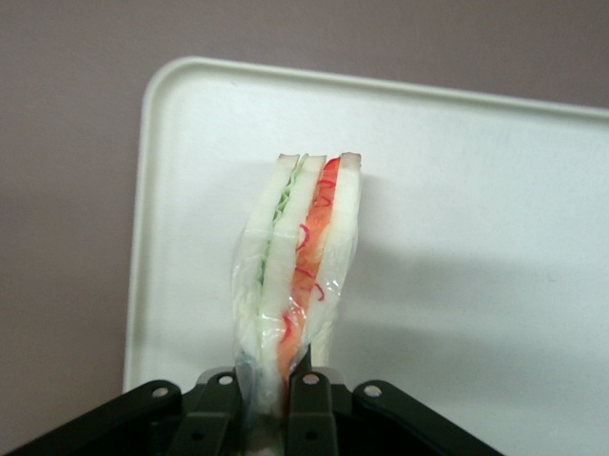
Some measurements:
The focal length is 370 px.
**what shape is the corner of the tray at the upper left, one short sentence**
The corner is rounded.

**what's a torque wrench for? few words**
tightening bolts to a set torque

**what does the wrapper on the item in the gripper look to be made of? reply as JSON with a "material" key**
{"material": "clear plastic"}

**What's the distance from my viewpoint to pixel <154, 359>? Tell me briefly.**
26.9 centimetres or so.

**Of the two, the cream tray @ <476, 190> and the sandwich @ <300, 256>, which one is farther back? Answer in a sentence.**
The cream tray is farther.

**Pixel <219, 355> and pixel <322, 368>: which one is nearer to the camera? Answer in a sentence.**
Pixel <322, 368> sits closer.

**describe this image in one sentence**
A black gripper holds a wrapped sandwich with green and orange-red fillings over a white tray on a brownish-grey surface.

